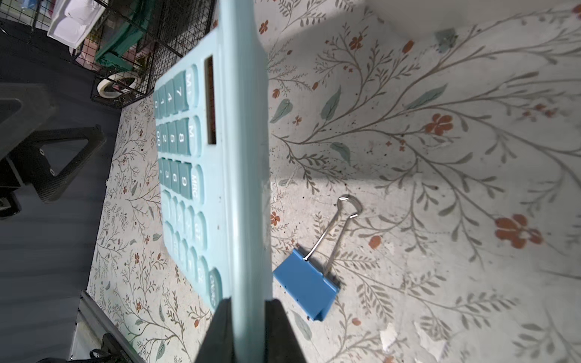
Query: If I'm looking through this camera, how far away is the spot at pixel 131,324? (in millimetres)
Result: ~420mm
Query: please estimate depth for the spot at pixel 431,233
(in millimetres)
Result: ~198mm
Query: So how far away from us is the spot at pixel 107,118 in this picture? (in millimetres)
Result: ~616mm
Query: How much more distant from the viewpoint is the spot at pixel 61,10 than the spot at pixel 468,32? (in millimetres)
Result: ~101mm
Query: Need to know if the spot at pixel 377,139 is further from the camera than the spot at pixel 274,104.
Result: no
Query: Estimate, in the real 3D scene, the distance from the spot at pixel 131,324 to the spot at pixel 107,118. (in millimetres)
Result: ~494mm
